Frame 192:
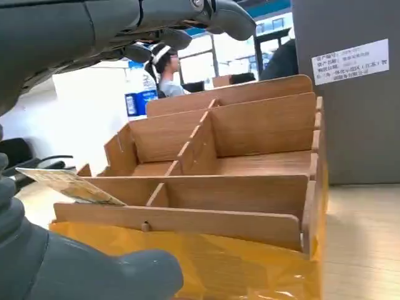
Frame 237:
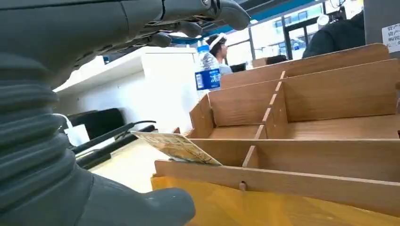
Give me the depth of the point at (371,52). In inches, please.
around 7.7 in

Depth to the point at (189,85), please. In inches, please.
around 24.1 in

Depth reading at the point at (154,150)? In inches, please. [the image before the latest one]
around 12.3 in

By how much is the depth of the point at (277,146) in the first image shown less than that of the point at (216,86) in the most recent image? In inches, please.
10.7 in

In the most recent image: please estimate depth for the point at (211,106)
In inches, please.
around 11.5 in

